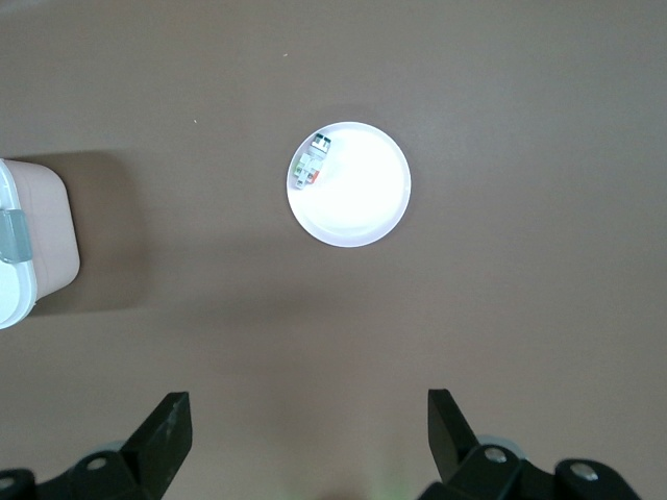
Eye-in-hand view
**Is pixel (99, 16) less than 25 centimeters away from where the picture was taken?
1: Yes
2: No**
2: No

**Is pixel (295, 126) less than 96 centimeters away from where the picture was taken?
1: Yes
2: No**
1: Yes

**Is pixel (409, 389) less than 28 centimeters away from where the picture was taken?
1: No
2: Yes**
1: No

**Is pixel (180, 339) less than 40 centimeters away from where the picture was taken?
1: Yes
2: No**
2: No

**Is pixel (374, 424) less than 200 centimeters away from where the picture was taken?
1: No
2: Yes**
2: Yes

